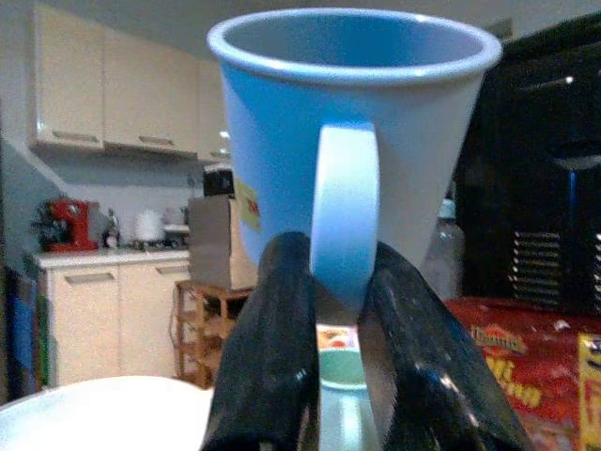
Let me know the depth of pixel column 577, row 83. 45.0 cm.
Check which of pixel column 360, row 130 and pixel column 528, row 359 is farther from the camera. Pixel column 528, row 359.
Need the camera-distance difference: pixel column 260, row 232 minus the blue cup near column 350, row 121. 3.6 cm.
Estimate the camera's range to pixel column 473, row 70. 9.7 cm.
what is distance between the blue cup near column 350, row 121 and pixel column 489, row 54 4.6 cm.
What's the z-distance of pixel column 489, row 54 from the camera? 10.3 cm.
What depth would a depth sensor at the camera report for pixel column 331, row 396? 28.4 cm.
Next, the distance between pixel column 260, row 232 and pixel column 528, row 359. 28.0 cm.
